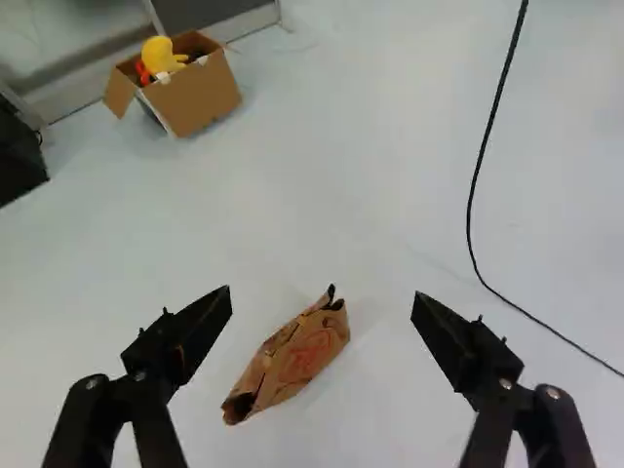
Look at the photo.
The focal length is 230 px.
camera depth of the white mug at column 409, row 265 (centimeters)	can't see any white mug
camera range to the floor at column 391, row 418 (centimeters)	80.2
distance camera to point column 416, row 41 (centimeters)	186.5
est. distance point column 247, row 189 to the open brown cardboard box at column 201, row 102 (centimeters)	59.3
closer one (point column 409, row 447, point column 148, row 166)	point column 409, row 447
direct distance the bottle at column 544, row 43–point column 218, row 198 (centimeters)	no bottle in view
